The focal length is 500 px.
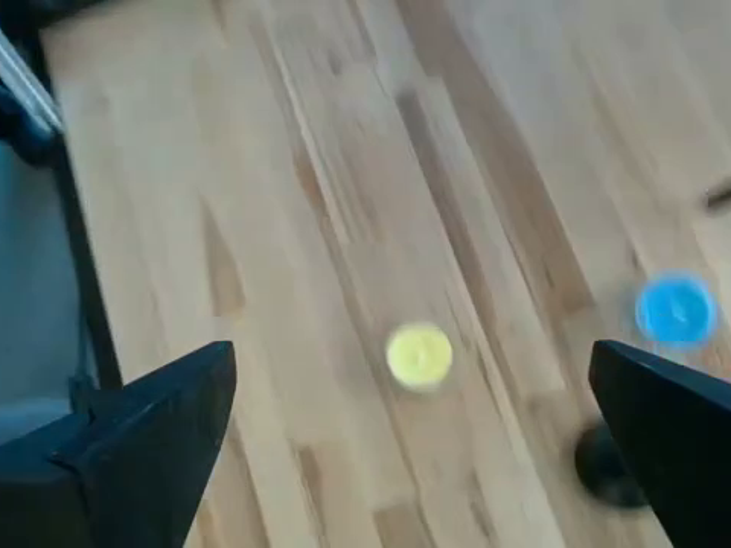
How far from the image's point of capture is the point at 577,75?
407mm

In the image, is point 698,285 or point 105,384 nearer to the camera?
point 698,285

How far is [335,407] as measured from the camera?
1.335ft

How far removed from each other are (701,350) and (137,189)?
0.502 m

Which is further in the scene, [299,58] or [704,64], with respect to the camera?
[299,58]

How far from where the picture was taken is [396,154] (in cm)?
42.8

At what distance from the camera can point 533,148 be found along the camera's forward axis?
405 mm

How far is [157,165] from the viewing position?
1.552ft

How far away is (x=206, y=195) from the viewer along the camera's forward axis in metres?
0.458

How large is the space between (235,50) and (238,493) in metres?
0.404

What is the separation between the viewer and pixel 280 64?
1.516 ft

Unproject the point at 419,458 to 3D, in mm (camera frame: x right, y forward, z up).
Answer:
(43, 389, -147)

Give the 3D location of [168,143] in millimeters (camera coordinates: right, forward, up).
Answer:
(-189, 474, 125)

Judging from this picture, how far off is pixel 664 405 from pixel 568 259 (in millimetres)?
326

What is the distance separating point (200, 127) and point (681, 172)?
16.52 inches

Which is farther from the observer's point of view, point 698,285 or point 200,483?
point 698,285

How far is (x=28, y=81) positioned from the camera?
19.05 inches
